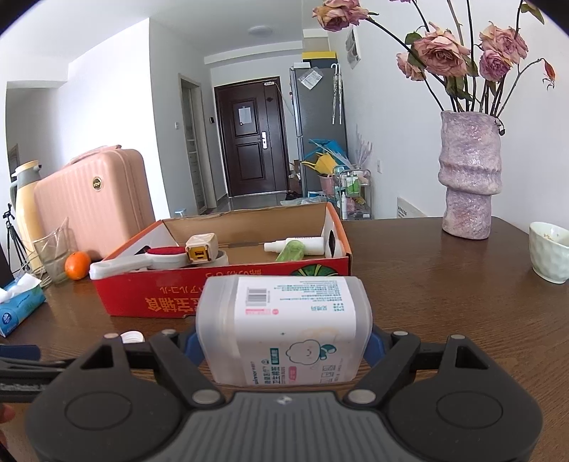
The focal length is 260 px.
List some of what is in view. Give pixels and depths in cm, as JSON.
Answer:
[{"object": "translucent labelled container", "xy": [284, 323], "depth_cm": 10.5}]

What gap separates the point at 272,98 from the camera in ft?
12.974

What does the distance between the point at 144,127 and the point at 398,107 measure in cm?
242.0

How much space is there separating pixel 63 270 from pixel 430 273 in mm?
699

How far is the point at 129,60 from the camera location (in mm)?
1885

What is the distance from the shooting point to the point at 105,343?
72 mm

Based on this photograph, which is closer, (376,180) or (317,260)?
(317,260)

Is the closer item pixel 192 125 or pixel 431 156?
pixel 431 156

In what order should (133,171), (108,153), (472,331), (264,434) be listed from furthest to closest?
1. (133,171)
2. (108,153)
3. (472,331)
4. (264,434)

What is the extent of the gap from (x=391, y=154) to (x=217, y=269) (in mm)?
1470

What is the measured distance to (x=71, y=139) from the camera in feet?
7.308

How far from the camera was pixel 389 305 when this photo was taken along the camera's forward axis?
0.927 feet

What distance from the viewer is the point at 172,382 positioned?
6.1cm

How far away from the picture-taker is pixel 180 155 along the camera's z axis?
291.7 cm

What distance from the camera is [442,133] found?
397 mm

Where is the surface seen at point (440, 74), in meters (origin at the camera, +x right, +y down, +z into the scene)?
(0.207, -0.244, 0.245)

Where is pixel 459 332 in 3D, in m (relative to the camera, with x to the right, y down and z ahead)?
(0.178, 0.077, 0.221)

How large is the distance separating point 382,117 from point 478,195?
1.314 metres
